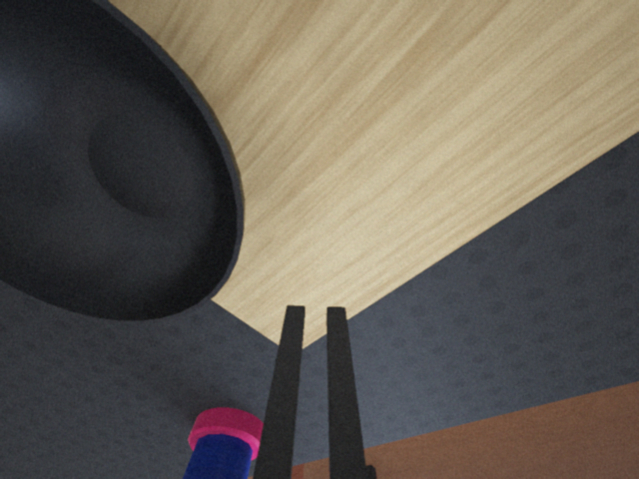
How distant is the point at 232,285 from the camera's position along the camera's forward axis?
20.5 cm

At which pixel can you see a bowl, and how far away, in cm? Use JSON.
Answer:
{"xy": [109, 169], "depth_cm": 15.8}

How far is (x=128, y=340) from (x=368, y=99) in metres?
0.305

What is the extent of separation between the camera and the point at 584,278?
0.195 m

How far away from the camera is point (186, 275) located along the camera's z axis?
0.164 meters

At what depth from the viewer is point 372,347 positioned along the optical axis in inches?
9.45

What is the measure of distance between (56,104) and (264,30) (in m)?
0.123

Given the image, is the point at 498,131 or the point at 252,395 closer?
the point at 498,131

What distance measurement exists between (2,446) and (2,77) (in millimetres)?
558

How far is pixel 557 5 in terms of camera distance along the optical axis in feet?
0.389

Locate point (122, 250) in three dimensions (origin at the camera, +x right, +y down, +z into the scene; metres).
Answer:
(-0.139, 0.008, 0.172)

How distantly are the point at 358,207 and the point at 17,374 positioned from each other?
1.395 ft

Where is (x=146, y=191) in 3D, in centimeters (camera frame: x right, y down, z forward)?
(-11.7, -3.3, 16.4)

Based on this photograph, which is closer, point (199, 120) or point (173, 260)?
point (199, 120)

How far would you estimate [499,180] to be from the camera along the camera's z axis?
15.8 centimetres

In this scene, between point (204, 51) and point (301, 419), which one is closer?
point (204, 51)

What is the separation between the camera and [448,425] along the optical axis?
302mm

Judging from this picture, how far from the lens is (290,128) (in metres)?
0.147
